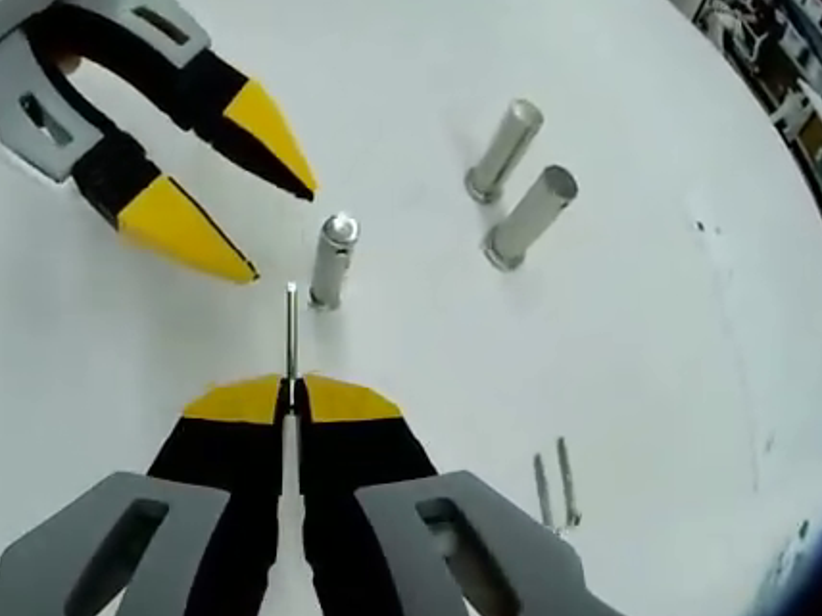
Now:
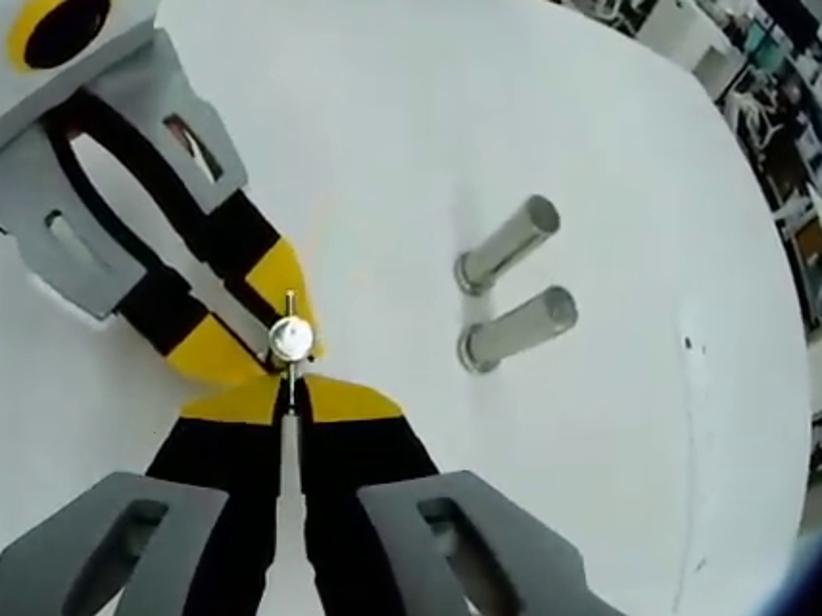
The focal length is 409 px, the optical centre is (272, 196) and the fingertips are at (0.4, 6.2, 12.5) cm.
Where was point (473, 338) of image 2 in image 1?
[495, 239]
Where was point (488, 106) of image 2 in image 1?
[465, 46]
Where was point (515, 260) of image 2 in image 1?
[515, 160]
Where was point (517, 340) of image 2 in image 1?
[532, 227]
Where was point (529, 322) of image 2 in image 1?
[537, 205]
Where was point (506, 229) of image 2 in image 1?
[499, 135]
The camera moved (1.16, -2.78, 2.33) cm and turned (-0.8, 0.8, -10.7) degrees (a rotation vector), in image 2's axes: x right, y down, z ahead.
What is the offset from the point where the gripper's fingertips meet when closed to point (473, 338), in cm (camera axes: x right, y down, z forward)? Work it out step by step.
Same point in image 1: (495, 239)
Lens distortion: too large to triangulate
Estimated depth: about 17.0 cm
Right of the camera: about 9.6 cm
Down from the camera: about 6.8 cm
From the fingertips = (right, down, depth) - fingertips = (9.6, 6.8, 17.0) - (0.4, 6.2, 12.5) = (9.2, 0.6, 4.5) cm
If I closed now, would that point be between the fingertips? no
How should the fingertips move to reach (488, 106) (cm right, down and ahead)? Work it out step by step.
Same point in image 1: (465, 46)
Lens distortion: too large to triangulate
Estimated depth: about 27.7 cm
Right of the camera: about 16.6 cm
Down from the camera: about -6.9 cm
From the fingertips = (right, down, depth) - fingertips = (16.6, -6.9, 27.7) - (0.4, 6.2, 12.5) = (16.2, -13.1, 15.2) cm
If I closed now, would that point be between the fingertips? no
